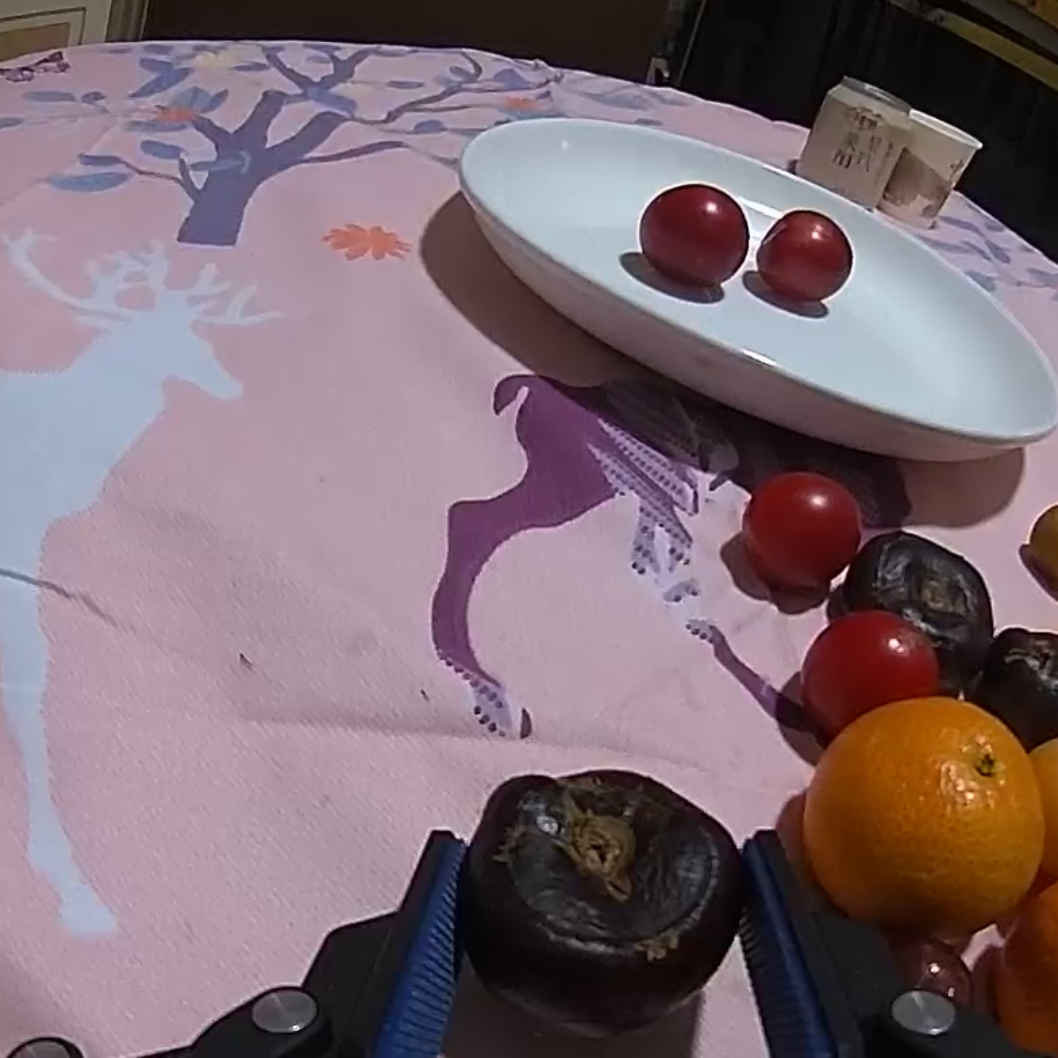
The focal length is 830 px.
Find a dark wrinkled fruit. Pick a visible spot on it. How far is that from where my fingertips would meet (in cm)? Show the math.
Where the fingertips would meet: at (598, 868), depth ≈ 13.1 cm
Dark wrinkled fruit: at (600, 900), depth ≈ 10.6 cm
Ahead = object depth − fingertip depth = 10.6 − 13.1 = -2.5 cm
Right of the fingertips ≈ 0.0 cm
Down from the fingertips ≈ -0.2 cm
Straight-line distance = √(ahead² + right² + down²) = √((-2.5)² + 0.0² + (-0.2)²) = 2.5 cm
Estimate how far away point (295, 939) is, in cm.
11.6
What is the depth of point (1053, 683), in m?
0.185
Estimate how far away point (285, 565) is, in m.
0.164
